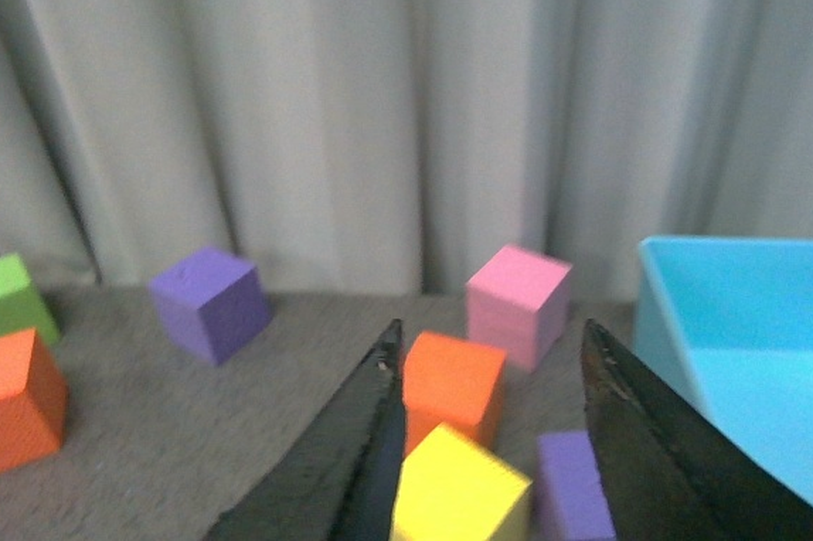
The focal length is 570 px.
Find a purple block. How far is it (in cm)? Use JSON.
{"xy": [210, 299], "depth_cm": 42.8}
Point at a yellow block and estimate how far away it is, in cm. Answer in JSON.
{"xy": [458, 492], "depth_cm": 27.7}
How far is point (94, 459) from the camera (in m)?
0.377
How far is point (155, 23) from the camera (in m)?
0.405
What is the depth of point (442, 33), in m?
0.433
